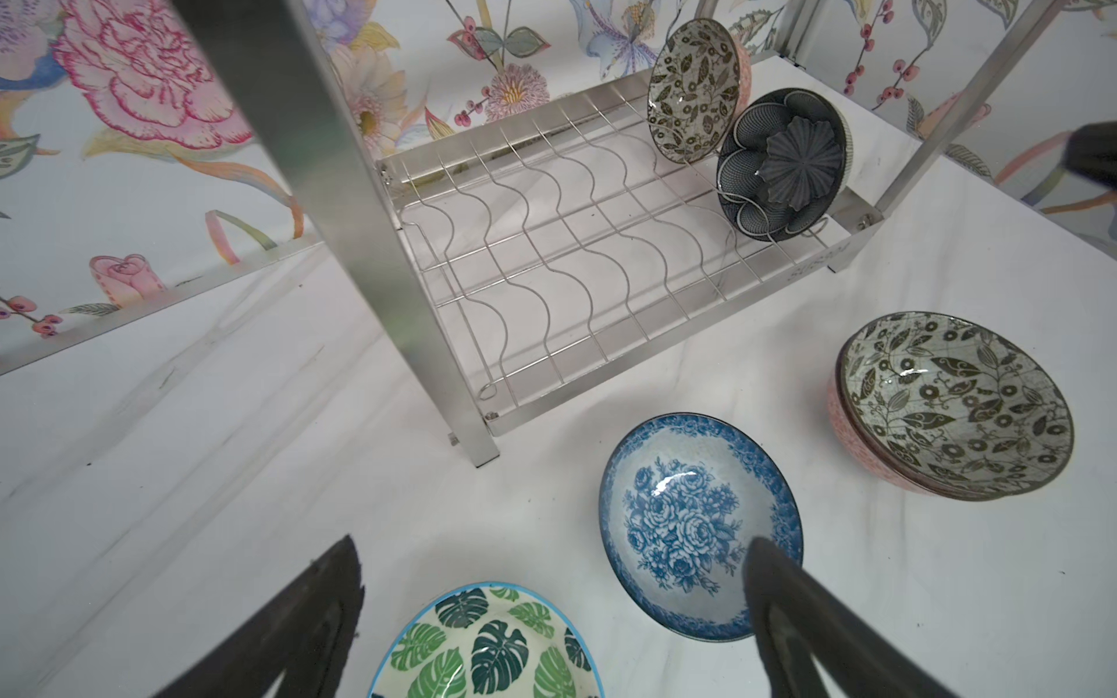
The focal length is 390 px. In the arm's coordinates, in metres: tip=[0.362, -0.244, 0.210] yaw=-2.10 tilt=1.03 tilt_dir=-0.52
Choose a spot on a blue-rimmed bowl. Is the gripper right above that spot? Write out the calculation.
Blue-rimmed bowl: at (490, 638)
Where the gripper would land: (557, 589)
Error right in the picture ≈ -0.042 m
Error up in the picture ≈ -0.023 m
Picture right, in the arm's axes = (cos(yaw), sin(yaw)) = (cos(-2.10), sin(-2.10)) = (-0.505, -0.863)
Picture up, in the arm's axes = (-sin(yaw), cos(yaw)) = (0.863, -0.505)
Move = error right * picture right + error up * picture up = -0.042 * (-0.505, -0.863) + (-0.023) * (0.863, -0.505) = (0.001, 0.048) m
Target = tip + move = (0.362, -0.244) + (0.001, 0.048) = (0.363, -0.196) m
Distance to move = sqrt(0.001^2 + 0.048^2) = 0.048 m
Lined up (within 0.02 m)? 0.048 >= 0.02, so no
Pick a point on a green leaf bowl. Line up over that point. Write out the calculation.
Green leaf bowl: at (948, 410)
Where the gripper would land: (557, 589)
Error right in the picture ≈ 0.285 m
Error up in the picture ≈ 0.099 m
Picture right, in the arm's axes = (cos(yaw), sin(yaw)) = (cos(-2.10), sin(-2.10)) = (-0.505, -0.863)
Picture up, in the arm's axes = (-sin(yaw), cos(yaw)) = (0.863, -0.505)
Move = error right * picture right + error up * picture up = 0.285 * (-0.505, -0.863) + 0.099 * (0.863, -0.505) = (-0.058, -0.296) m
Target = tip + move = (0.362, -0.244) + (-0.058, -0.296) = (0.304, -0.540) m
Distance to move = sqrt((-0.058)^2 + (-0.296)^2) = 0.302 m
Lined up before moving (within 0.02 m)? 0.302 >= 0.02, so no
